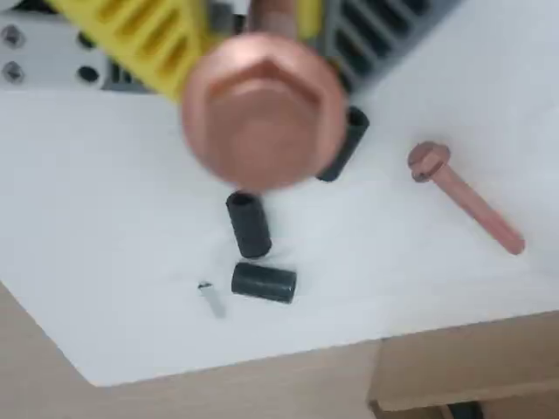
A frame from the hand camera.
how far away is the surface at (x=120, y=319) from the camera in this shot
11.4 inches
how far away is the surface at (x=181, y=334) from the camera in this shot
11.7 inches
how far away is the surface at (x=222, y=259) from the camera in this shot
9.9 inches
how far away is the surface at (x=195, y=351) from the camera in this shot
12.2 inches
